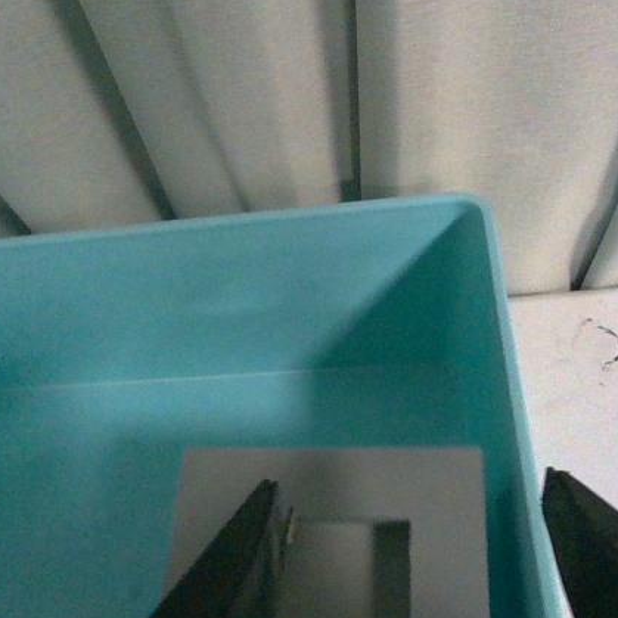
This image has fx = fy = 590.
**how far till the fingertips are even with the box at (47, 370)**
20.0 centimeters or so.

**Please report the left/right offset of the box at (47, 370) from the gripper.**
Estimate: 16.9 centimeters to the left.

